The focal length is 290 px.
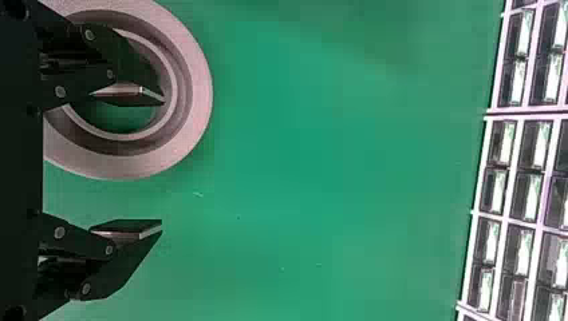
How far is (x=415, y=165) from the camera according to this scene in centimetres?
39.2

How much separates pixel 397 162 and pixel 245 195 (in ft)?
0.70

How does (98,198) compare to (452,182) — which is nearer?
(98,198)

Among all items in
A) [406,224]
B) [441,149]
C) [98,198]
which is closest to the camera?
[98,198]

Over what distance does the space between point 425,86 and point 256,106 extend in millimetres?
259

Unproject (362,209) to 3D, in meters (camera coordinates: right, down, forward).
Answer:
(0.089, 0.054, 0.335)

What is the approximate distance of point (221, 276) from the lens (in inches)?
9.46

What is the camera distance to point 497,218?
0.46 m

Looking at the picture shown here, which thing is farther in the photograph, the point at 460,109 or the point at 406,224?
the point at 460,109

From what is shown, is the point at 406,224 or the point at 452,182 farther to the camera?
the point at 452,182

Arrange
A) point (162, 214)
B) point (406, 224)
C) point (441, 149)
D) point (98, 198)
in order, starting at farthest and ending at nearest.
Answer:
point (441, 149) > point (406, 224) > point (162, 214) > point (98, 198)

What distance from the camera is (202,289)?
0.23 m

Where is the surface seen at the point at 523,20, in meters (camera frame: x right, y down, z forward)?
(0.377, -0.226, 0.453)

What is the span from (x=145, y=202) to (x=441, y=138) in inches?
15.65

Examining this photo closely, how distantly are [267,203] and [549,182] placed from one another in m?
0.42

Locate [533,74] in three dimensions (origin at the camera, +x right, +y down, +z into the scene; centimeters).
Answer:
(37.8, -13.6, 43.5)

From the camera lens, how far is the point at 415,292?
1.370 feet

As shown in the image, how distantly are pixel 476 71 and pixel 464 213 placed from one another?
9.13 inches

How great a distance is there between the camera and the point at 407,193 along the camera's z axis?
0.39 metres

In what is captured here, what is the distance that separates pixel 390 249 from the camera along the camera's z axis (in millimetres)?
372

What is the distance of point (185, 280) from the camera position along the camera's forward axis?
0.22 m

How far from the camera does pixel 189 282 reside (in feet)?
0.74

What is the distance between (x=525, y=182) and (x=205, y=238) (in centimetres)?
47.0
